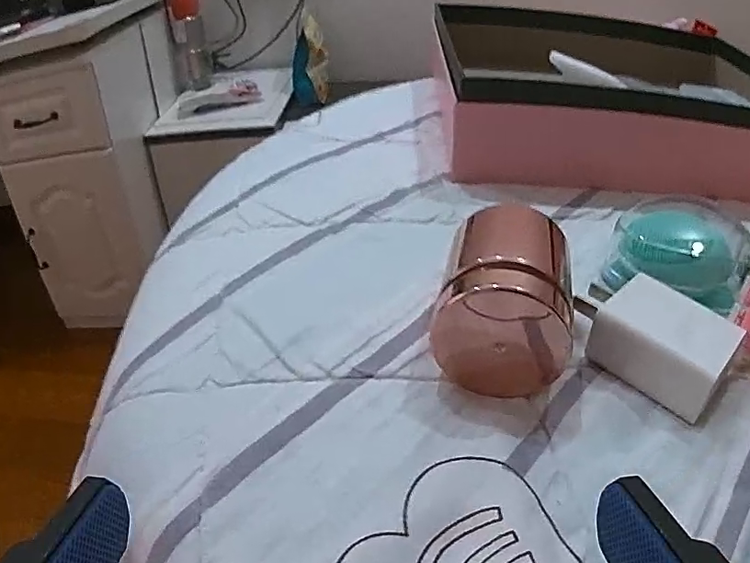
If every pixel's x were replaced by width minus x, which side would the shiny copper cup land on, right or left? Left
If this photo were flipped top to bottom, which half would the shiny copper cup appear in, right or left? Right
